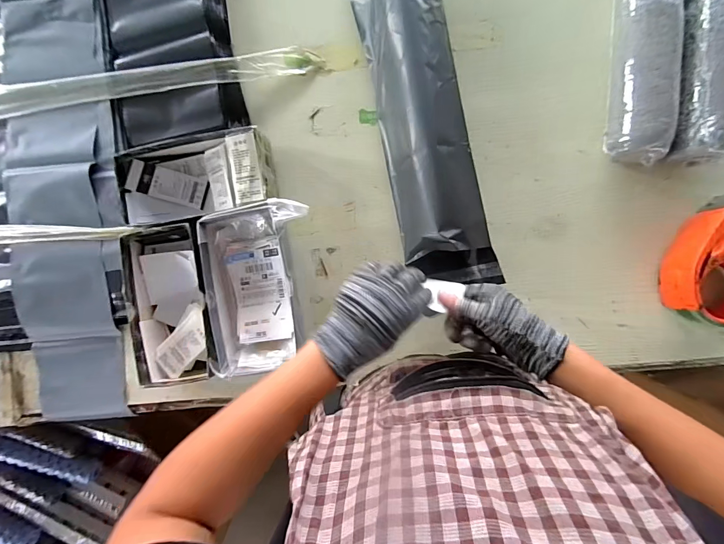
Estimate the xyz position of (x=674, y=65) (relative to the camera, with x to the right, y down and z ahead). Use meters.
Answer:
(0.356, -0.235, 0.399)

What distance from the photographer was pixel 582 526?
18.5 centimetres

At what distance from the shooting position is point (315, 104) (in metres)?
0.511

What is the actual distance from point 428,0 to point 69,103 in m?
0.515

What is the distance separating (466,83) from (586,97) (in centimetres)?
15.6

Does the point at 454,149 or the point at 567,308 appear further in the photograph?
the point at 567,308

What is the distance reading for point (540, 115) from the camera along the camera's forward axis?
0.479 meters

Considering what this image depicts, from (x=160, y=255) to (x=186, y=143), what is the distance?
6.43 inches

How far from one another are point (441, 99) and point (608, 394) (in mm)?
364

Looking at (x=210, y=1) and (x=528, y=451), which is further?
(x=210, y=1)

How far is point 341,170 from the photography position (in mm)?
516

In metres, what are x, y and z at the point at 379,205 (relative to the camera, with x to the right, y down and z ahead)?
(0.025, -0.096, 0.505)

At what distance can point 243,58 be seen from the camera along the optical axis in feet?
1.632

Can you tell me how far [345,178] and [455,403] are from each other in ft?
1.143

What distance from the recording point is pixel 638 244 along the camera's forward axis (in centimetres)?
46.8

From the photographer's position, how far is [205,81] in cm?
49.7

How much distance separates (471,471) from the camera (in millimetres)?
233

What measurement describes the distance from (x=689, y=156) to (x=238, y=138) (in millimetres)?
552

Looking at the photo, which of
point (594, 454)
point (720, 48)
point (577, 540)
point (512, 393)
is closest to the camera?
point (577, 540)

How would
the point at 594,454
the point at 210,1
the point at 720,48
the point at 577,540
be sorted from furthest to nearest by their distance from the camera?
the point at 210,1 → the point at 720,48 → the point at 594,454 → the point at 577,540

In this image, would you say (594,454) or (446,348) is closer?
(594,454)

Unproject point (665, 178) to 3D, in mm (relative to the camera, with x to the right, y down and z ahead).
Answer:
(406, -125, 469)

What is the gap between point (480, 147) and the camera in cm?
48.9
